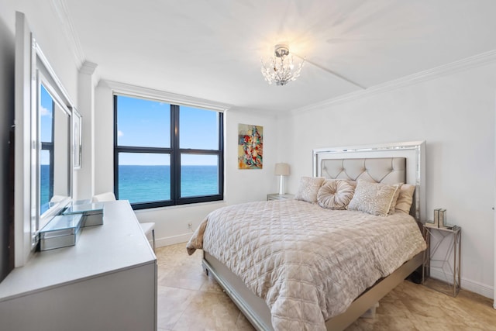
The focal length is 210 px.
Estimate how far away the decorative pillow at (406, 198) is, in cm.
243.0
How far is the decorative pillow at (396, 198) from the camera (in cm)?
236.7
